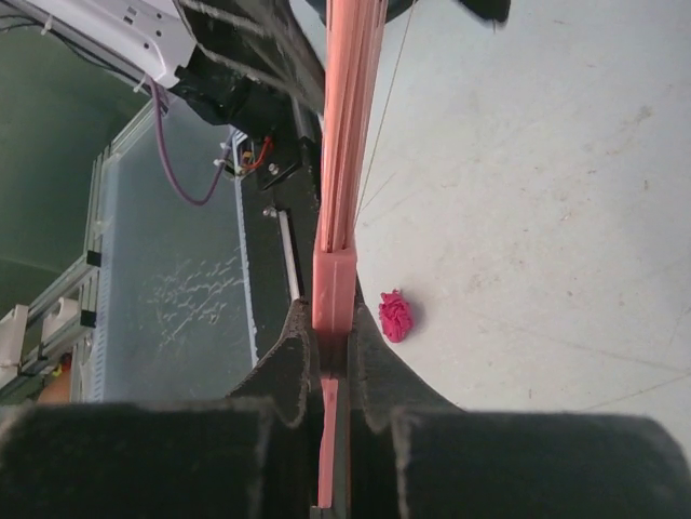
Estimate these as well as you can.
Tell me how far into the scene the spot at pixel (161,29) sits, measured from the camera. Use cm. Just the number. 47.9
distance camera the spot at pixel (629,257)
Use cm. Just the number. 31.3
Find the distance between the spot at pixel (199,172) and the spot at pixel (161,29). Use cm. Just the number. 26.0
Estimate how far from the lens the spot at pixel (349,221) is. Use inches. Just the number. 4.2
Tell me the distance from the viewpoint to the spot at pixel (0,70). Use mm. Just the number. 1415
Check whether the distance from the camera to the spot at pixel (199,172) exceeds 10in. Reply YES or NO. YES
